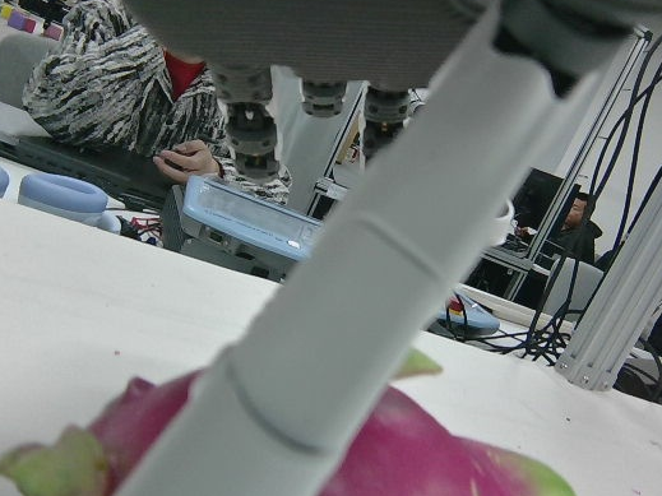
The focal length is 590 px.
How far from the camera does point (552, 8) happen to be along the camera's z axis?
67mm

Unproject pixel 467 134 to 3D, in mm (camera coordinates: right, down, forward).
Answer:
(16, -13, 68)

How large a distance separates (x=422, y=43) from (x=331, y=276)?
0.048 m

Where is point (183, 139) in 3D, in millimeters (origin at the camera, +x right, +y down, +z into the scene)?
(-297, -218, 1175)

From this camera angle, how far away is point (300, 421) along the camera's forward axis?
0.065 meters

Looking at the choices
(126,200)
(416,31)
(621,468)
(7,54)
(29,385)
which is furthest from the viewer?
(7,54)

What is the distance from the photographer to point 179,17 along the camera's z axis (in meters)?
0.091

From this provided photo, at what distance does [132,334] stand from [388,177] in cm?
31.3

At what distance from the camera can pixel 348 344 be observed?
6.5 cm

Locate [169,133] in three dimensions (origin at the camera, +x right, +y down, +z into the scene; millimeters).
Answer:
(-323, -229, 1167)

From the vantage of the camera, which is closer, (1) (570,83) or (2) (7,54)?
(1) (570,83)

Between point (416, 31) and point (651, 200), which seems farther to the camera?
point (651, 200)

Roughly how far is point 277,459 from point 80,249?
411 mm

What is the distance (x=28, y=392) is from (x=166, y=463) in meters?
0.232

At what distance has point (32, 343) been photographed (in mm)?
299

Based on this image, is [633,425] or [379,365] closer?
[379,365]

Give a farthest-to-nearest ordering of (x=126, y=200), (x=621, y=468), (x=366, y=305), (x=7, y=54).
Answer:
(x=7, y=54)
(x=126, y=200)
(x=621, y=468)
(x=366, y=305)

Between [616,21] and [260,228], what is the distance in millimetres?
655

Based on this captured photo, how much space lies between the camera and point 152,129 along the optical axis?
114.7 cm

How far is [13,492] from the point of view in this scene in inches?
8.31

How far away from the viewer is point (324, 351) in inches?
2.57

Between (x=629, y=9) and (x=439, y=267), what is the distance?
0.037 meters

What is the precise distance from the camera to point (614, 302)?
0.667 m
